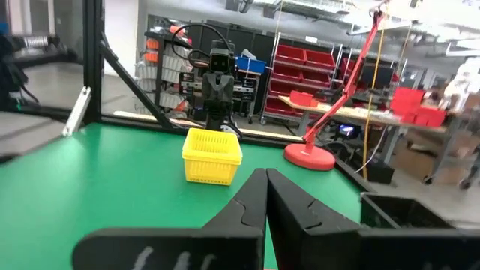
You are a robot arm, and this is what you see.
In reality, the yellow basket seen at (200, 156) is 11 cm wide.
The range from the camera to the yellow basket seen at (200, 156) is 45 cm.
The red basket seen at (290, 55) sits 404 cm from the camera.
